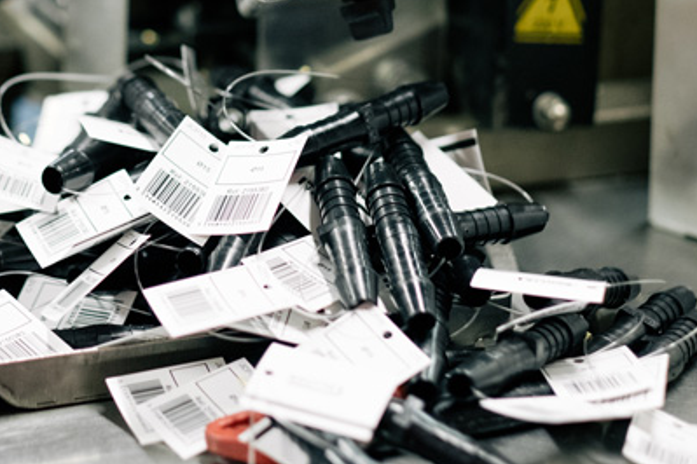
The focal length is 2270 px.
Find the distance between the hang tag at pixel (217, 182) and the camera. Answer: 817 mm
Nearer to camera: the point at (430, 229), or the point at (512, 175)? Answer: The point at (430, 229)
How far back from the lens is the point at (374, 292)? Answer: 778 mm
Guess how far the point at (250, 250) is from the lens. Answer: 811 mm
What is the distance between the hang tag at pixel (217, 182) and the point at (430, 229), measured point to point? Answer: 78 mm
